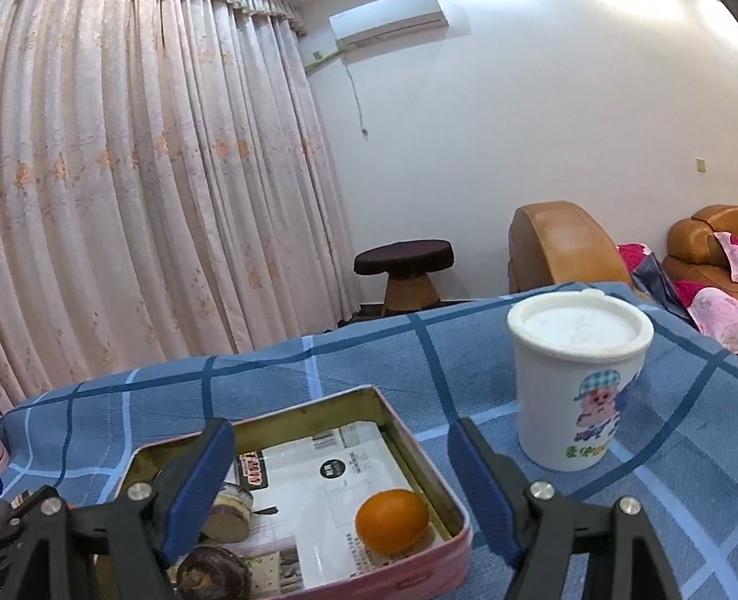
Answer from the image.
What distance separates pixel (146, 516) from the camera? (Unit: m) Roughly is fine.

0.05 m

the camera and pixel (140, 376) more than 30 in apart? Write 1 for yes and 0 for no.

0

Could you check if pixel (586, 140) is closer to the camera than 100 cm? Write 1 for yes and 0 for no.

0

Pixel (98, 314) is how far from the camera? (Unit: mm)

908 mm

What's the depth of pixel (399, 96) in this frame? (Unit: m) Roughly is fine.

2.11 m

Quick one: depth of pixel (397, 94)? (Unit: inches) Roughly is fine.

83 in

